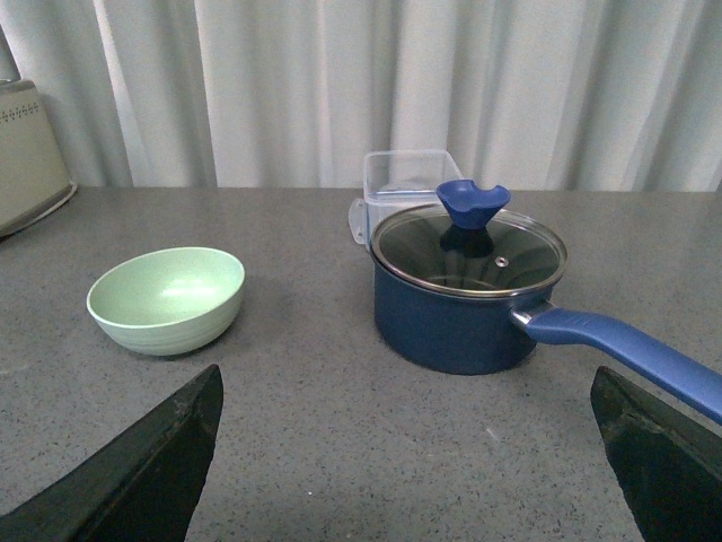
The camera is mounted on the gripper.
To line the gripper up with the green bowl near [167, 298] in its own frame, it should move 21 cm left and 18 cm down.
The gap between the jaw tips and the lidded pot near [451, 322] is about 26 cm.
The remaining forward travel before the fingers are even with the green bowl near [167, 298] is 31 cm.
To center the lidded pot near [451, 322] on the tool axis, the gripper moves 6 cm right and 14 cm down.
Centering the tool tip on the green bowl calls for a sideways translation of 21 cm left.
